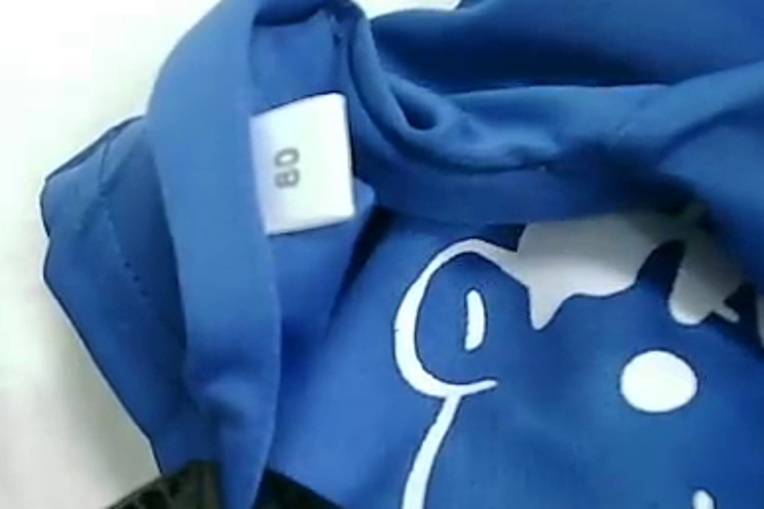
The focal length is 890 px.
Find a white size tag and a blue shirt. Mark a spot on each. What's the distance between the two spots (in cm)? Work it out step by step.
White size tag: at (305, 162), depth ≈ 14.2 cm
Blue shirt: at (537, 344), depth ≈ 15.4 cm
Difference across the image ≈ 5.0 cm
Depth difference = 15.4 - 14.2 = 1.2 cm
Distance = √(difference across the image² + depth difference²) = √(5.0² + 1.2²) = 5.1 cm
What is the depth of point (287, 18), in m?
0.14
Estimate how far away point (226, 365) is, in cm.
13.0
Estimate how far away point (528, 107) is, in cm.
14.3
